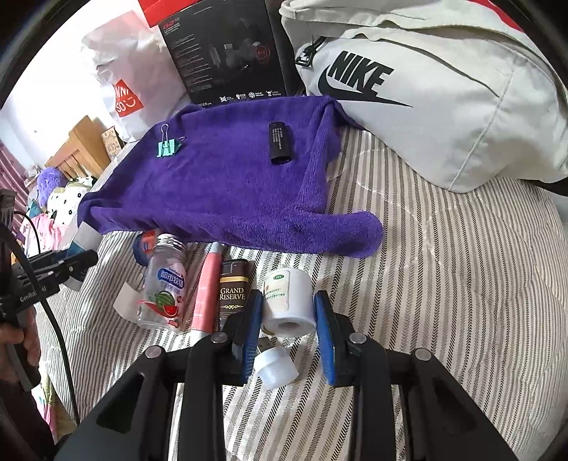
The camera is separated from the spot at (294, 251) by 0.151 metres.
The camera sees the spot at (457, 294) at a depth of 0.126 metres.
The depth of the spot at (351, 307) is 0.141 metres.
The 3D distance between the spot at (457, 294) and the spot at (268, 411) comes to 0.160 metres.
